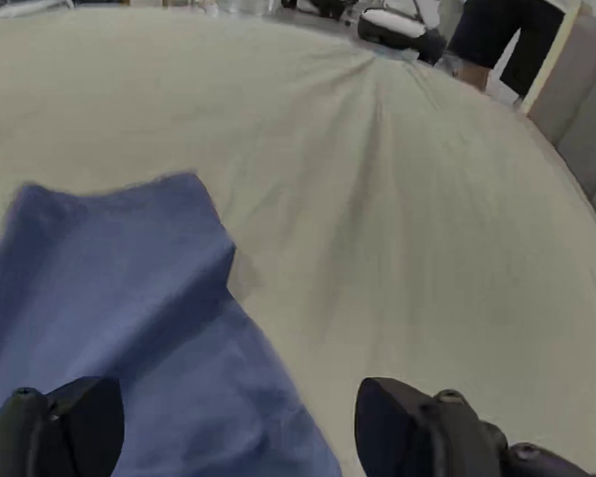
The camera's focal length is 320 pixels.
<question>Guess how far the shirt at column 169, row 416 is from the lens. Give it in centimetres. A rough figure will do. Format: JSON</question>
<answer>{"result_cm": 12}</answer>
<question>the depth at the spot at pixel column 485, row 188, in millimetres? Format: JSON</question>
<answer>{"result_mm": 341}</answer>
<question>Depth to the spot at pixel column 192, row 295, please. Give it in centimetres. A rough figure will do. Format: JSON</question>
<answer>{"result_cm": 16}</answer>
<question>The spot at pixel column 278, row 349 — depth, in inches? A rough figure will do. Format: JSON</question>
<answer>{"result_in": 7}</answer>
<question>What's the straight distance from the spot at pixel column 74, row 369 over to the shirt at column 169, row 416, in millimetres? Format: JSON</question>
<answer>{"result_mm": 52}</answer>
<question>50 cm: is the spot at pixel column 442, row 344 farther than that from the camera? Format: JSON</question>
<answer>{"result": false}</answer>
